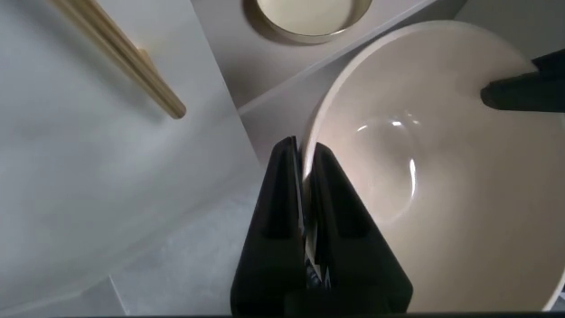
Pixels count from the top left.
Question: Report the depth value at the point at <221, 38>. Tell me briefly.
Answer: Looks like 37.1 cm.

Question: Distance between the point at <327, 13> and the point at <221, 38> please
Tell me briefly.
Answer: Somewhere around 13.9 cm.

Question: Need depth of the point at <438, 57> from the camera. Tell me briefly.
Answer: About 14.0 cm.

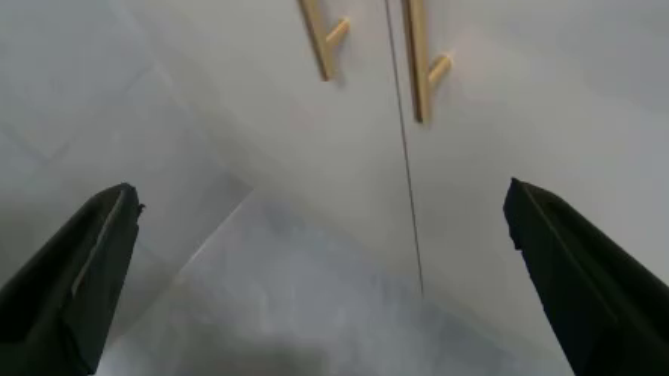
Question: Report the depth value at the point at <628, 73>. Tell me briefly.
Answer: Looks like 25.2 cm.

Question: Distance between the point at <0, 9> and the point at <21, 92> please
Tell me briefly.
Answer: Somewhere around 10.3 cm.

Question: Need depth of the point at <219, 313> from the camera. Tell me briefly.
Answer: About 94.1 cm.

